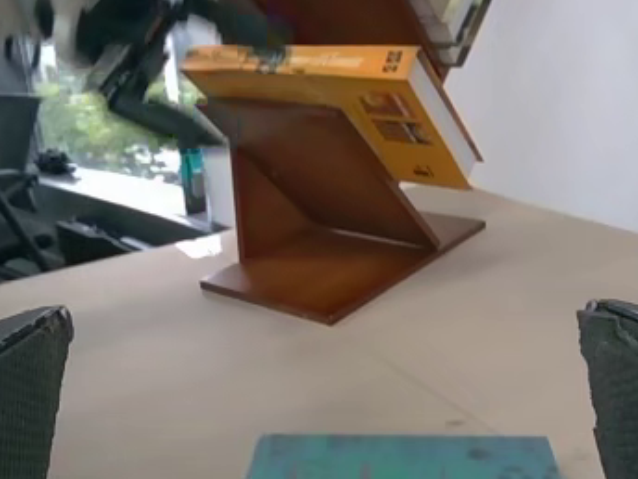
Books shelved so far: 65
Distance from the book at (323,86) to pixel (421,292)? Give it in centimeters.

around 20.8 cm

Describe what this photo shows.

A yellow-orange book rests on a brown wooden stand on a pale tabletop, with a teal object at the bottom edge, a dark blurred shape at the upper left, and a window with greenery behind it.

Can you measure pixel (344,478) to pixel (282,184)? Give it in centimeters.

around 41.4 cm

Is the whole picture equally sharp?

No, the dark shape at the upper left is quite blurred, while other parts are clearer.

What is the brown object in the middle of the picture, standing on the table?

It is a brown stand with a slanted top and a flat base.

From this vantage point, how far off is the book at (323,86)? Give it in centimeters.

around 55.8 cm

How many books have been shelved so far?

So far, 65 books have been shelved.

